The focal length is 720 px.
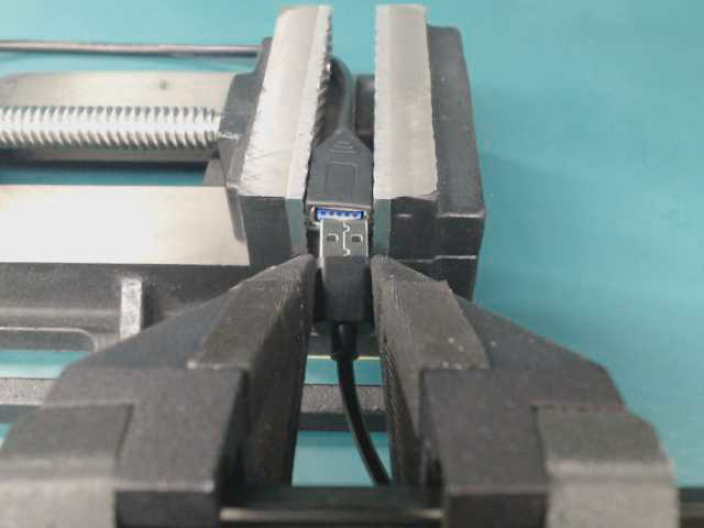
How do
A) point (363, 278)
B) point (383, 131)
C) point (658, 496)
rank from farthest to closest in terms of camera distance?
point (383, 131)
point (363, 278)
point (658, 496)

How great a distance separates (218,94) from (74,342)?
0.118 metres

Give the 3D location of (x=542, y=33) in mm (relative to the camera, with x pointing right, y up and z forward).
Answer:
(109, 134, 399)

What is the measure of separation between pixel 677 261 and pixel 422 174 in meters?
0.118

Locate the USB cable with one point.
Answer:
(344, 288)

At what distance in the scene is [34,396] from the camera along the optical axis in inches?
8.32

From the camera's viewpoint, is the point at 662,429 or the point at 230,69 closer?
the point at 662,429

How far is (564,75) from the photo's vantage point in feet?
1.200

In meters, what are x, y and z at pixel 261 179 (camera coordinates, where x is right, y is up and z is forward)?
(-0.024, 0.026, 0.200)

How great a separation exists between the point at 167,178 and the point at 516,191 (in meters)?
0.145

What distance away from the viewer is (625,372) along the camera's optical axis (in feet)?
0.736

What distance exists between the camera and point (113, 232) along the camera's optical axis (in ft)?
0.755

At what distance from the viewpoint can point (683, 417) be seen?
0.211 metres

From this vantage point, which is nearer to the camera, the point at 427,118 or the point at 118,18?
the point at 427,118

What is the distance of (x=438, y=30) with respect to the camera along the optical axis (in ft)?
0.913

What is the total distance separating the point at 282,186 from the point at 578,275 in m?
0.120

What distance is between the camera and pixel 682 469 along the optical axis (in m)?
0.199

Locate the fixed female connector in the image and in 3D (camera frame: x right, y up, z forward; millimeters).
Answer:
(338, 186), at (-3, 25, 201)

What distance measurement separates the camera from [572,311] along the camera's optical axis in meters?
0.244
